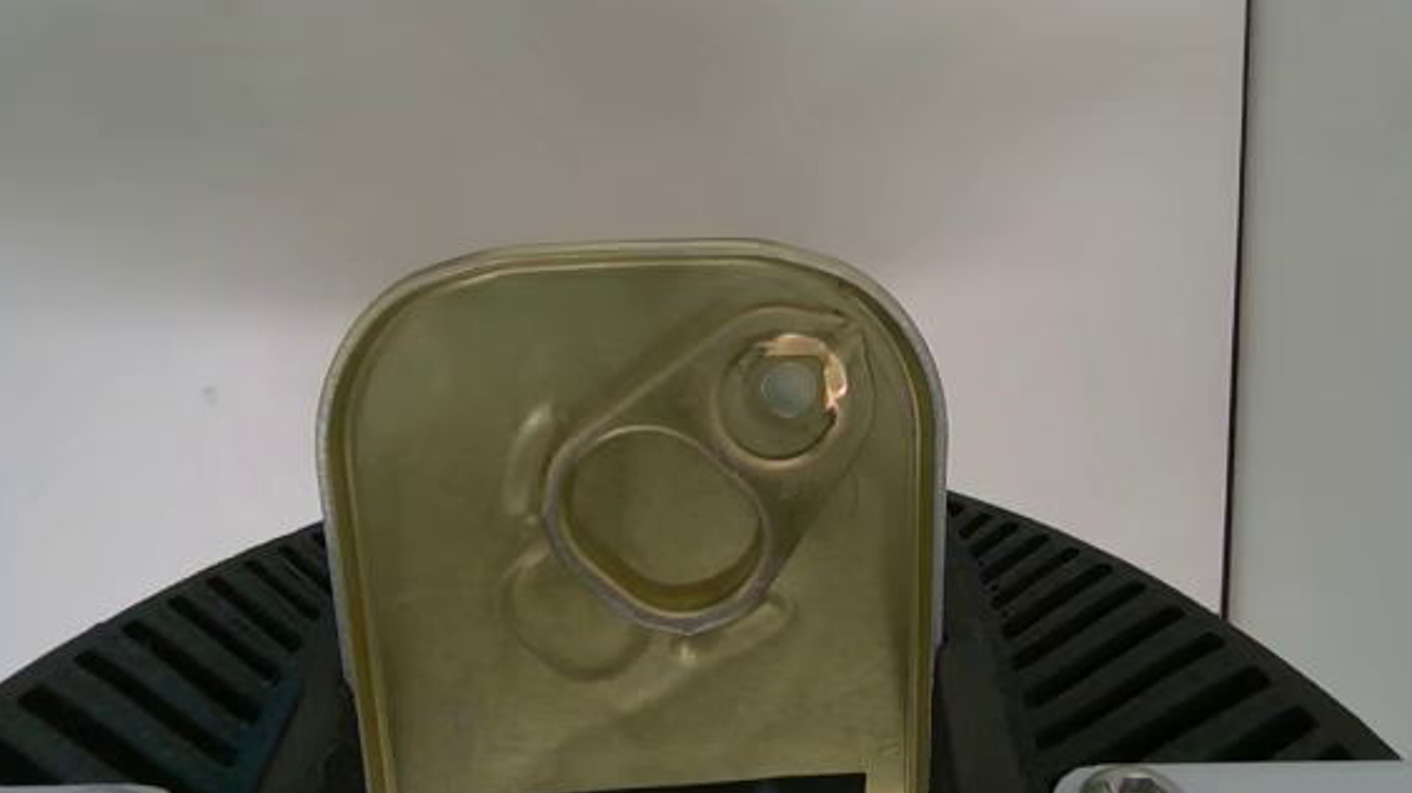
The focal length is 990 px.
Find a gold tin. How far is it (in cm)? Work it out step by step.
Pixel: (634, 476)
Endpoints: (346, 650), (932, 650)
Apparent size = 932 - 346 = 586 px
True size ≈ 5.1 cm
Distance from the camera = focal length × true size / apparent size = 990 × 5.1 / 586 = 8.6 cm
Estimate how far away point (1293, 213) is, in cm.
22.1
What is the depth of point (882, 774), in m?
0.09
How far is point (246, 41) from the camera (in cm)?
18.8
